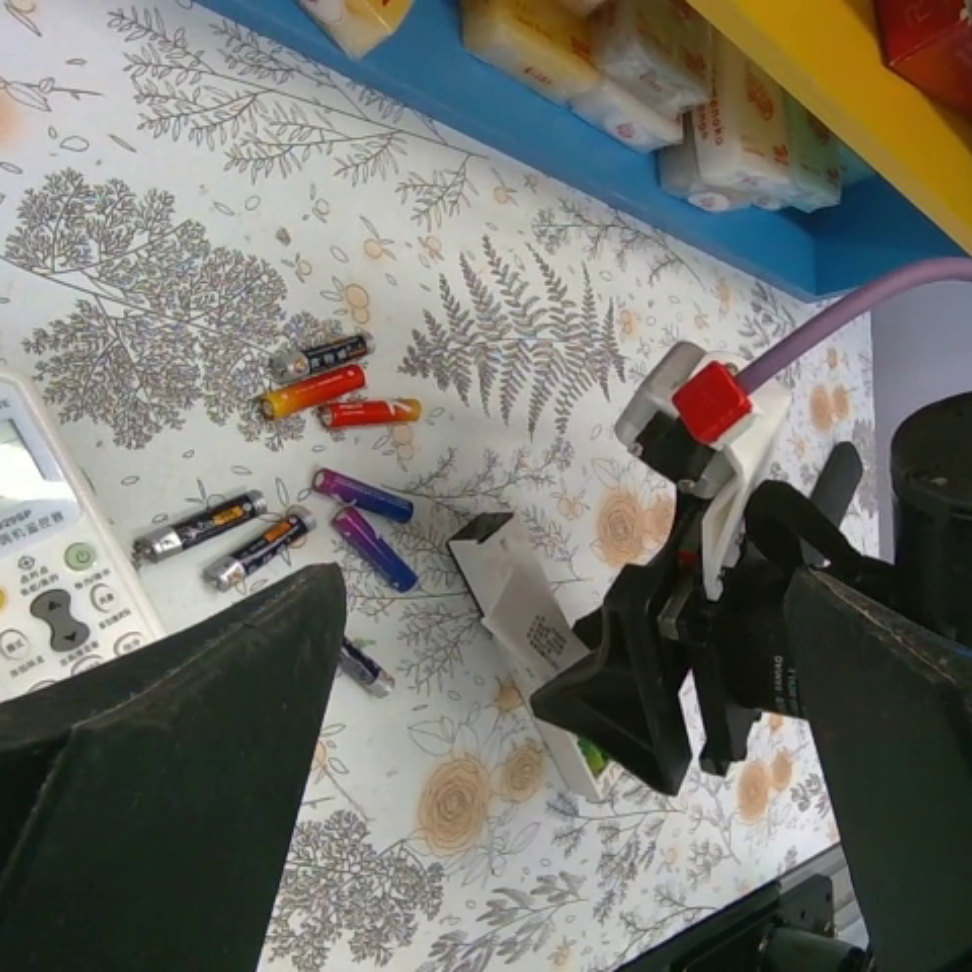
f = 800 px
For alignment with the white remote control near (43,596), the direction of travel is left.
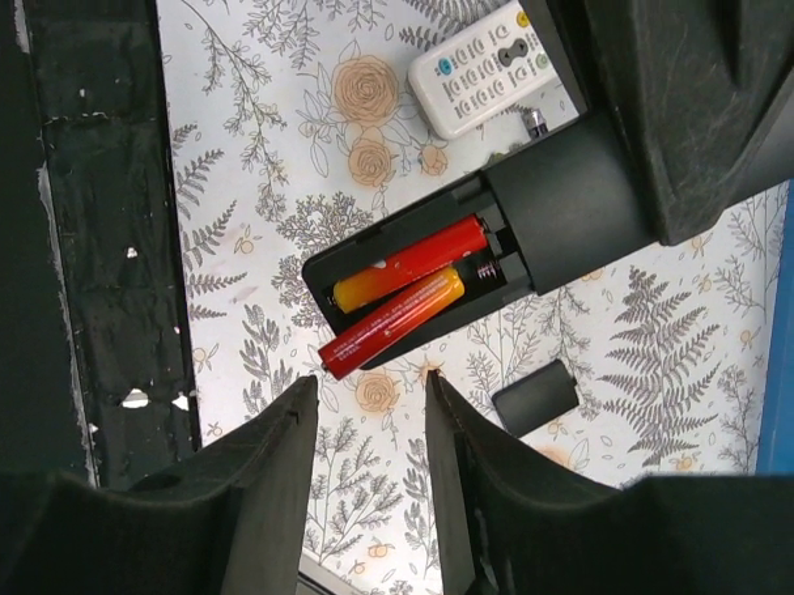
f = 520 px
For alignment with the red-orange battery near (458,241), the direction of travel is right.
